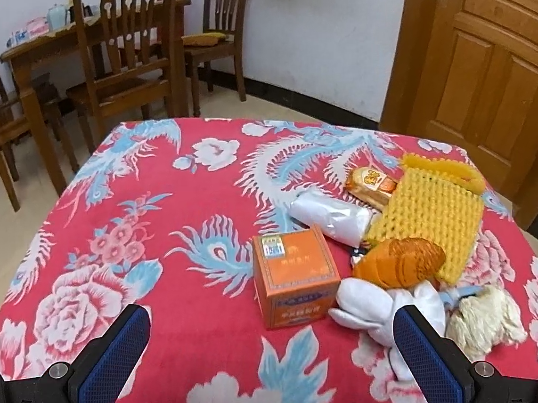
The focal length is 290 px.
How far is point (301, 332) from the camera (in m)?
0.191
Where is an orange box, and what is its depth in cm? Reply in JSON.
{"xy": [297, 280], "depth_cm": 16.2}
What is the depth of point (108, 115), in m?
0.898
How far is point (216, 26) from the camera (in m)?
1.592
